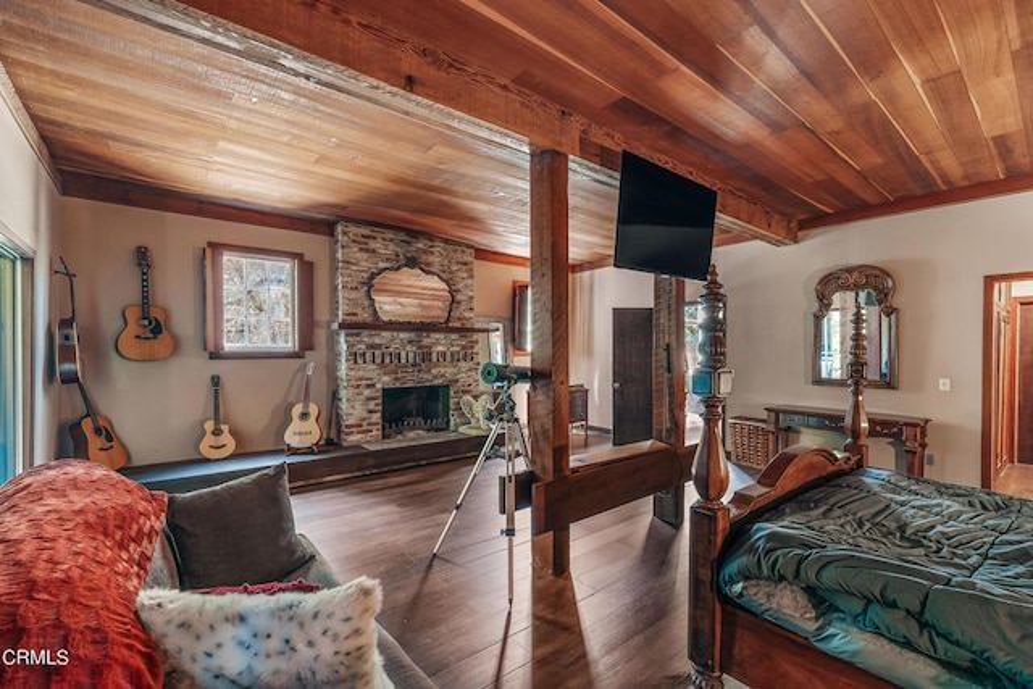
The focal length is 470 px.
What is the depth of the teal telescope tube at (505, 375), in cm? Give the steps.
Endpoints: (479, 372), (531, 379)
Actual size: about 28.0 cm
Size in the image = sqrt((531 - 479)^2 + (379 - 372)^2) = 52 px
Distance = focal length * actual size / size in the image = 470 * 28.0 / 52 = 253.1 cm
